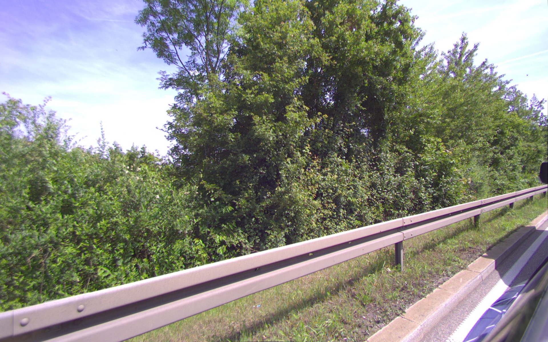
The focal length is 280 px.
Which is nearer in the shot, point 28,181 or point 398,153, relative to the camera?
point 28,181

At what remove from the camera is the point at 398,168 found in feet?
35.5

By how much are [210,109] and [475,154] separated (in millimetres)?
13820

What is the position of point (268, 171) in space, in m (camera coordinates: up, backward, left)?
(-0.08, -5.71, 0.04)

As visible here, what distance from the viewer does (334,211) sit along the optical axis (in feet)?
22.6

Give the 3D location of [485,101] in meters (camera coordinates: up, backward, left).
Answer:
(3.40, -15.15, -11.51)

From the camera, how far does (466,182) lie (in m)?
10.7

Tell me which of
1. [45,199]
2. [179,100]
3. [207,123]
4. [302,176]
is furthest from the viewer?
[179,100]

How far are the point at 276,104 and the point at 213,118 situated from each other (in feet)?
4.33

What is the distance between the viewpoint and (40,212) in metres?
3.19

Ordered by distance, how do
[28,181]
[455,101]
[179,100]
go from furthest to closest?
[455,101] → [179,100] → [28,181]

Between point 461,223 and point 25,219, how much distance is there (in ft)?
29.8

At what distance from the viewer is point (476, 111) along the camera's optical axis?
1343 centimetres

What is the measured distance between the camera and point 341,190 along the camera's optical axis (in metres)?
6.65

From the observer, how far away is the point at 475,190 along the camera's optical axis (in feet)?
40.4

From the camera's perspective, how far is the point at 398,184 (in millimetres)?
9114

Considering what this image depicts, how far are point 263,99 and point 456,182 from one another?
9912 millimetres

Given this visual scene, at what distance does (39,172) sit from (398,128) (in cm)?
1049

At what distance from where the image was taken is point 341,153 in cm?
755

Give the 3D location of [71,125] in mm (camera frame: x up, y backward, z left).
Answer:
(780, -5459, 3823)

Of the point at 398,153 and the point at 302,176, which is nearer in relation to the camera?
the point at 302,176

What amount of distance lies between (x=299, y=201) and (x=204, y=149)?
2.21 metres

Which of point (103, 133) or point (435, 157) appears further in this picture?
point (435, 157)
